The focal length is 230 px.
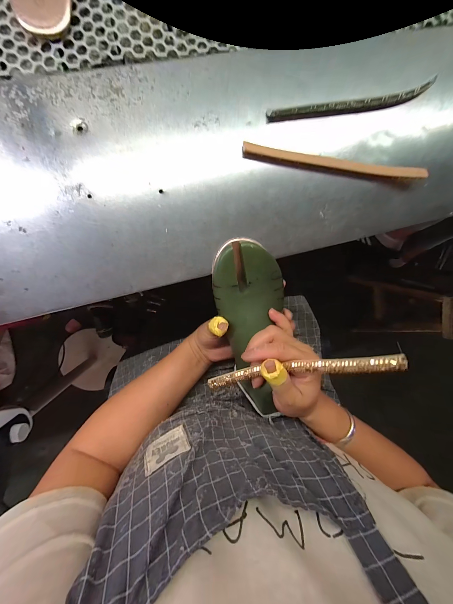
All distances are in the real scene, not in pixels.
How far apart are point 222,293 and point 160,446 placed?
17.5 centimetres

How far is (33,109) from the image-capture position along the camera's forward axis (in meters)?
0.239

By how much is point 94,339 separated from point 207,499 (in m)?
0.995

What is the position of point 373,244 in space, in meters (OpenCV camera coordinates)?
(0.629, -0.248, 0.976)

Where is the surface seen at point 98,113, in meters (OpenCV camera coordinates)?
(-0.139, -0.204, 0.247)

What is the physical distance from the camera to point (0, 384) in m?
0.938

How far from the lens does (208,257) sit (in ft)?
0.917

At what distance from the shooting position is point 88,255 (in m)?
0.259

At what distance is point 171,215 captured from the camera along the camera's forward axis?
0.264 m

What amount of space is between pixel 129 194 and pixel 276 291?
20.6 cm

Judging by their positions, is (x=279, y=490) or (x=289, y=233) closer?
(x=279, y=490)

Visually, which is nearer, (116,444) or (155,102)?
(155,102)

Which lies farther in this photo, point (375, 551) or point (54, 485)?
point (54, 485)

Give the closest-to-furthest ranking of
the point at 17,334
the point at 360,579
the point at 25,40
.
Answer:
1. the point at 360,579
2. the point at 25,40
3. the point at 17,334

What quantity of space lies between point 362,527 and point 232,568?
104 millimetres

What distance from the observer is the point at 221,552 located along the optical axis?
160mm

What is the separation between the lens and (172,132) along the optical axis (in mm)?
258

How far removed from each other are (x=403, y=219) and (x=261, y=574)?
39.9cm

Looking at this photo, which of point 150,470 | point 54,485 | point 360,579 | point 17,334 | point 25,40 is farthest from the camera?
point 17,334

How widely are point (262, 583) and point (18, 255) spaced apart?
0.360 m

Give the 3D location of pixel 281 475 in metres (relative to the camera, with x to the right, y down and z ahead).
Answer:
(0.050, 0.158, 0.208)

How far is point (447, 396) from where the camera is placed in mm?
904

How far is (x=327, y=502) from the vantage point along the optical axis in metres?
0.192
